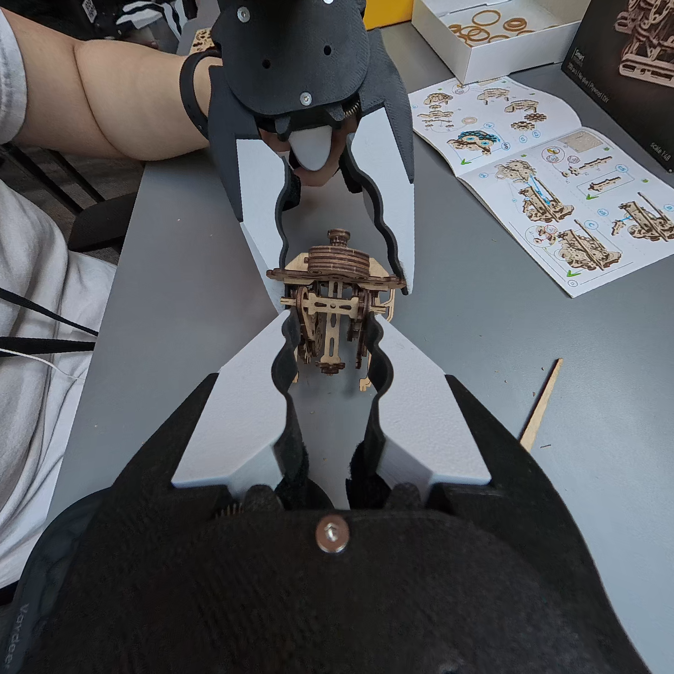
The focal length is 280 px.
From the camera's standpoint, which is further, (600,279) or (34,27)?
(34,27)

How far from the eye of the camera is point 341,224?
0.869ft

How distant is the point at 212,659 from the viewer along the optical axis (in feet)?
0.12

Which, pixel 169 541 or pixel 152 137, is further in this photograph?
pixel 152 137

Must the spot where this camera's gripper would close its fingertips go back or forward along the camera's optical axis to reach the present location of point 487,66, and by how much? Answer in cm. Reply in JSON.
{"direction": "forward", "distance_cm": 16.8}

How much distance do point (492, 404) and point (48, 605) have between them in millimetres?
274

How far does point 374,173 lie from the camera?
0.516 ft

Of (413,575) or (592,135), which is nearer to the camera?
(413,575)

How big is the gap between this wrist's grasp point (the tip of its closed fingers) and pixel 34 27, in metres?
0.38

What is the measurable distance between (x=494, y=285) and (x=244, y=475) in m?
0.22

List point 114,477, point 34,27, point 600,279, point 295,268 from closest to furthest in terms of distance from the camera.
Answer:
1. point 295,268
2. point 114,477
3. point 600,279
4. point 34,27

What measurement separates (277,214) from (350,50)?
8.4 cm

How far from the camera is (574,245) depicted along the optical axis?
227 mm

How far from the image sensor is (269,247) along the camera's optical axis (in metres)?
0.16

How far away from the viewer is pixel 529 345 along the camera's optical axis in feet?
0.65

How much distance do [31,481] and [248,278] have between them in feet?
0.77

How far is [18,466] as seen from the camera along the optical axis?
0.676ft

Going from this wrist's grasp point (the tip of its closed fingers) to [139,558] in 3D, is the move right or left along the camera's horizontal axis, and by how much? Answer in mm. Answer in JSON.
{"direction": "left", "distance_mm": 34}

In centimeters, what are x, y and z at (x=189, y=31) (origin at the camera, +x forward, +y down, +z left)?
(48.8, -52.8, 25.5)

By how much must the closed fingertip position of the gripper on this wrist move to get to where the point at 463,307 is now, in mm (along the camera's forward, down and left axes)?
(63, -9, -98)

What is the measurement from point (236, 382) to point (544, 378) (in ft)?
0.64

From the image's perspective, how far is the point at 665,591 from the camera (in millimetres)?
139

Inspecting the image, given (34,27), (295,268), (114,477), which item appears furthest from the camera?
(34,27)

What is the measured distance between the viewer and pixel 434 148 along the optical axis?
29.5cm

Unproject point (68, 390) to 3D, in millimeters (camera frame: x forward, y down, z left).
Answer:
(240, 46, 228)

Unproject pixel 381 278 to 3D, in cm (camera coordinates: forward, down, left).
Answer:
(15.1, -3.1, -2.4)

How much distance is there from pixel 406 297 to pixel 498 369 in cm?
8.3
